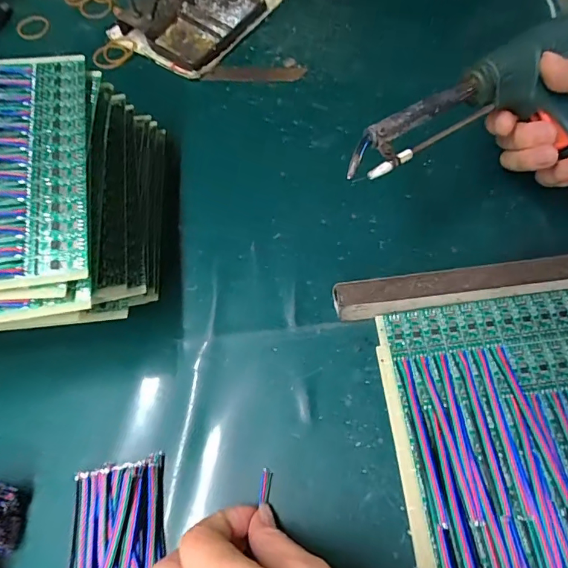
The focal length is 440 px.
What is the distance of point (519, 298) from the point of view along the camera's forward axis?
0.288 meters

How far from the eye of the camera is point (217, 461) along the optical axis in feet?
0.885

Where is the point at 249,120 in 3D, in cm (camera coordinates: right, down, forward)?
(-3.1, -14.7, 40.3)

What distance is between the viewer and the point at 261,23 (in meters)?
0.454

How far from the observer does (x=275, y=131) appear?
1.289ft

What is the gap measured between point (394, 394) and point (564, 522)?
11.1 cm

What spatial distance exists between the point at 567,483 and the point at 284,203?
266 mm

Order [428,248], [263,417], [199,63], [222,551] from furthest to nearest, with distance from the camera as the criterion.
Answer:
1. [199,63]
2. [428,248]
3. [263,417]
4. [222,551]

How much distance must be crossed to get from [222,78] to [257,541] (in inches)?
15.32

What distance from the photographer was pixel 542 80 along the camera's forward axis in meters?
0.274

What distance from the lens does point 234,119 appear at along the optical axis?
1.327 feet

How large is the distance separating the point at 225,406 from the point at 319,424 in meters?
0.062

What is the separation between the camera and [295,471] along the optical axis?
10.48 inches

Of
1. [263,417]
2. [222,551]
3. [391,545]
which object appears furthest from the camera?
[263,417]

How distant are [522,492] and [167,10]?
0.505 meters

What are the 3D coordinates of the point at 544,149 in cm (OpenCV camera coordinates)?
(17.0, -8.8, 28.3)

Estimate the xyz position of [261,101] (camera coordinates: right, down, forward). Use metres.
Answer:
(-0.020, -0.169, 0.414)

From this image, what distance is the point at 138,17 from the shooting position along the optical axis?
44.0cm

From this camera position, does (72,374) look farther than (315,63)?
No

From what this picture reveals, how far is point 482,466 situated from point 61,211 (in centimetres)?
28.1

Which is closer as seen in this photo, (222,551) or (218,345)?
(222,551)

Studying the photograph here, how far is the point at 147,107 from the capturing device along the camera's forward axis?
410mm

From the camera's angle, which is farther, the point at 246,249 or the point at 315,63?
the point at 315,63
